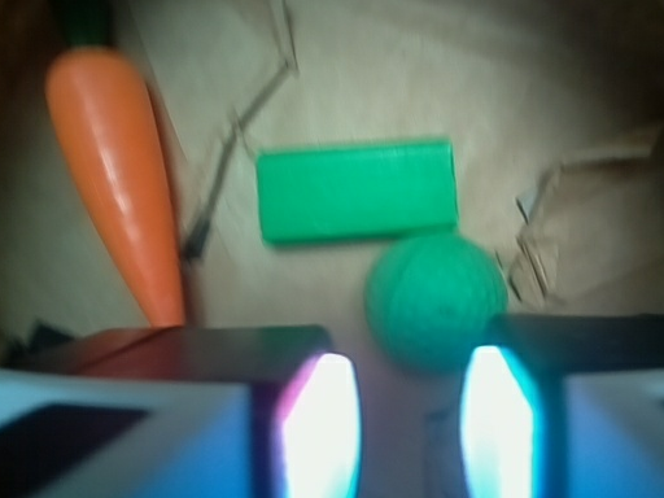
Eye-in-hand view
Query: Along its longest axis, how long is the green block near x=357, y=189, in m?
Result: 0.061 meters
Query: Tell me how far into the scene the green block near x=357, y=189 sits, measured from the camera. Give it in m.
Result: 0.132 meters
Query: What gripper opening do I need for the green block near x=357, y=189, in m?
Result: 0.030 meters
